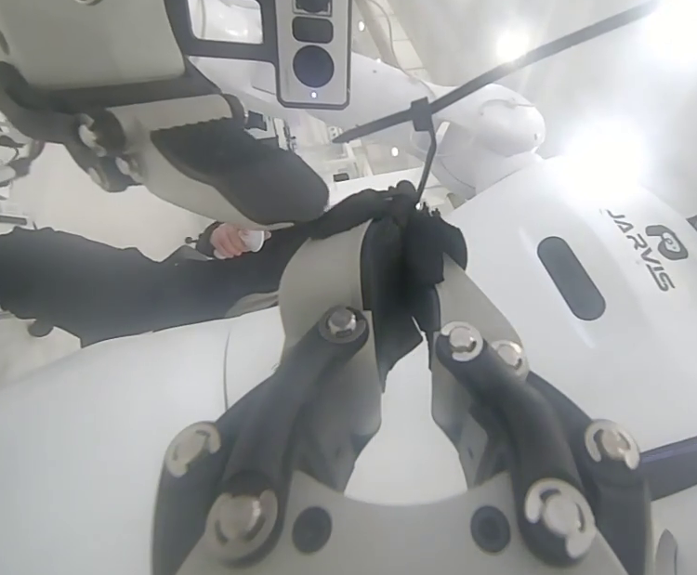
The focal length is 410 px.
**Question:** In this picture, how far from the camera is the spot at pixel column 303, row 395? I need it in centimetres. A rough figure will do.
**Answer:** 8

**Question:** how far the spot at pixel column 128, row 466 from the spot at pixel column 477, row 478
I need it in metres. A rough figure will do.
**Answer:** 0.30

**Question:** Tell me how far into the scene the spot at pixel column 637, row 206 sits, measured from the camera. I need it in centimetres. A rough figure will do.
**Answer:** 29

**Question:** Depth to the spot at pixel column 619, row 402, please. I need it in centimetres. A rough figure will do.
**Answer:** 26

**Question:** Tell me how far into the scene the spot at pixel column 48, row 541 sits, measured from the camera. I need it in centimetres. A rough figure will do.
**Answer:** 31

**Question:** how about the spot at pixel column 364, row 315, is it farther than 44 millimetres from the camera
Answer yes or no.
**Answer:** yes

